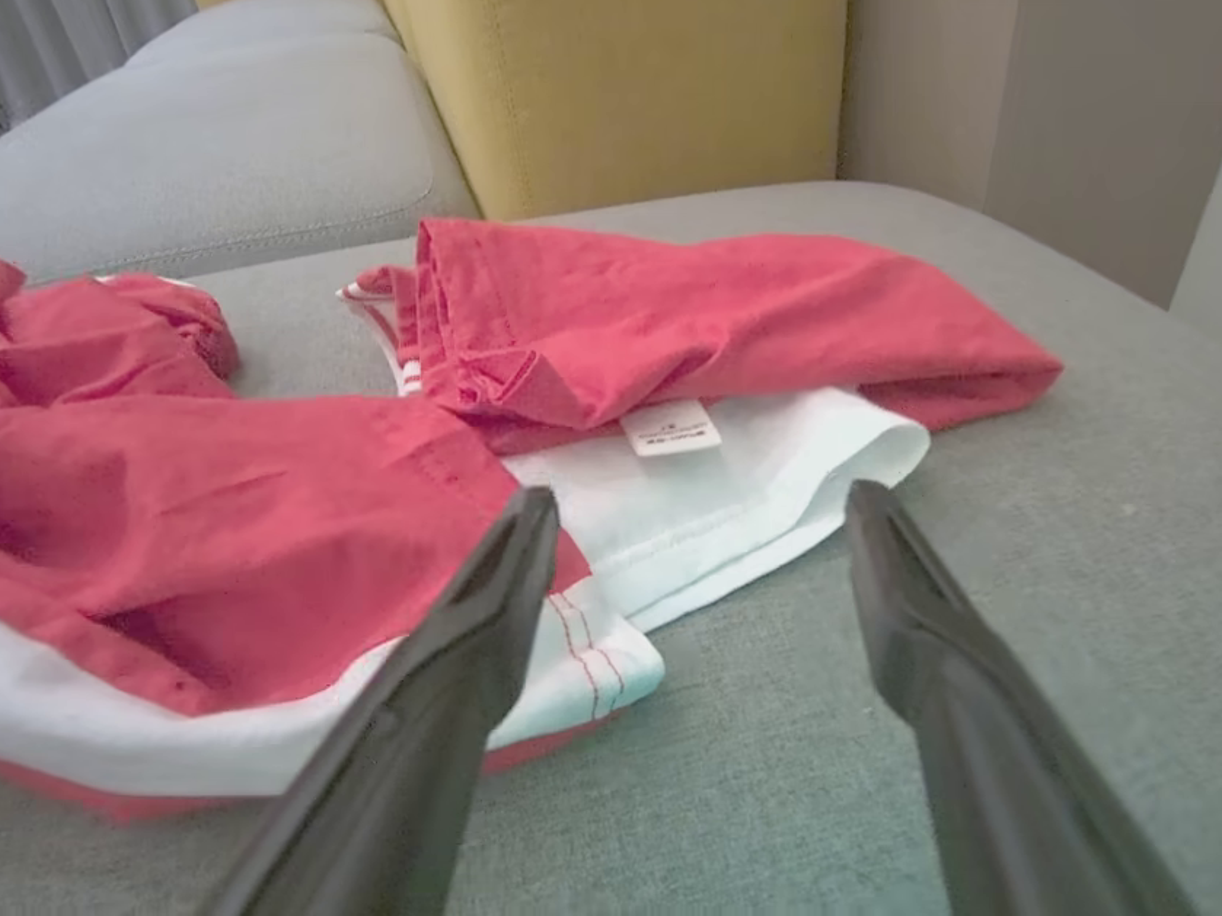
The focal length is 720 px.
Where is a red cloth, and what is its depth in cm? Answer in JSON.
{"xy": [568, 324], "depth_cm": 25.1}
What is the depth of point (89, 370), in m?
0.200
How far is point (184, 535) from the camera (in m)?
0.155
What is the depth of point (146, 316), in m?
0.215
